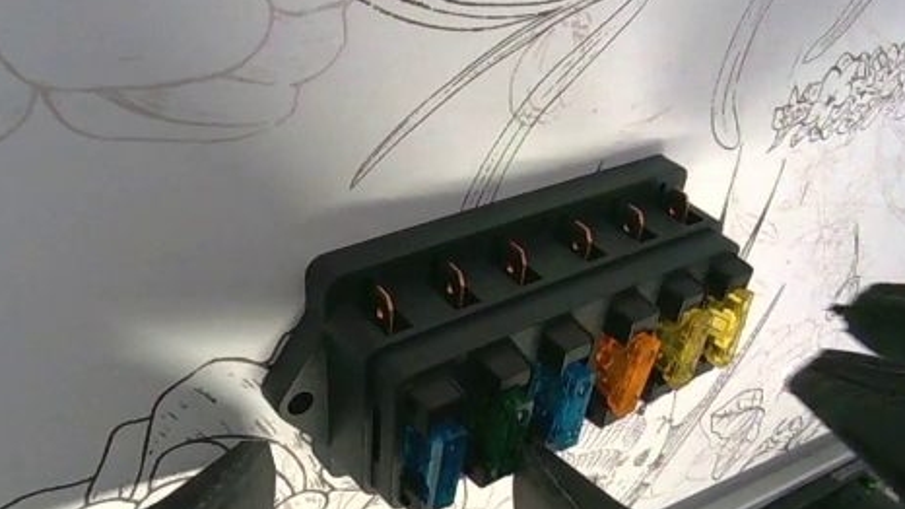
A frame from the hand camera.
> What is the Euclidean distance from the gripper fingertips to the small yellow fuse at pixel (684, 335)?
6.9cm
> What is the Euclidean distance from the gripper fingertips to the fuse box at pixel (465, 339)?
3.3cm
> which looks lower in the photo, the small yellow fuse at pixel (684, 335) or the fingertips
the fingertips
